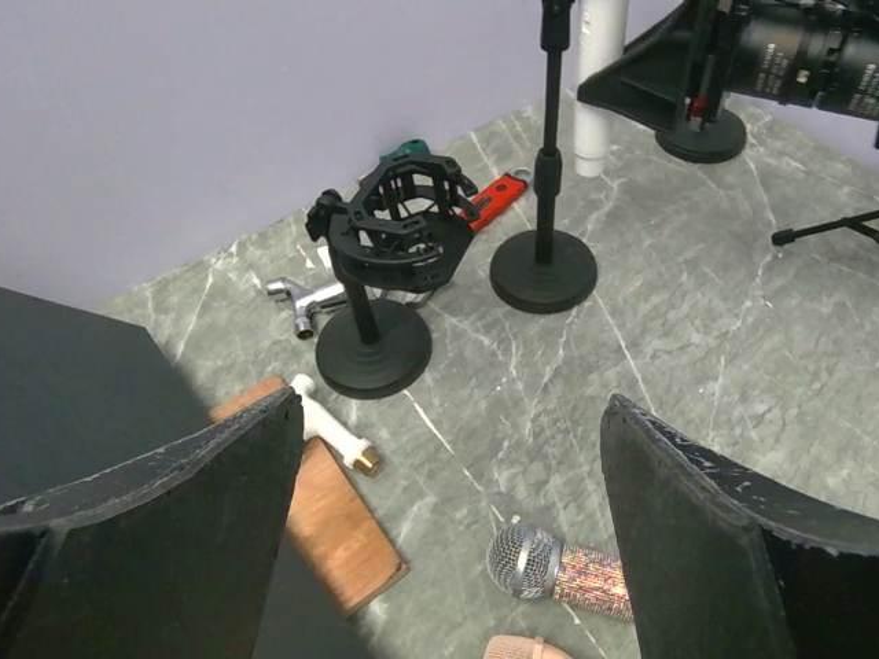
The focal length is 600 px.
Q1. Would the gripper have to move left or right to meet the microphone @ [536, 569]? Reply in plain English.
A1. Right, judging by the image.

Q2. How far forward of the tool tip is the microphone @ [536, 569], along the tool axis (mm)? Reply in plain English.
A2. Roughly 48 mm ahead of the tips.

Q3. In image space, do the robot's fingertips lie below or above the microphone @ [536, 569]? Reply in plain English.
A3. In the frame, the robot's fingertips are above the microphone @ [536, 569].

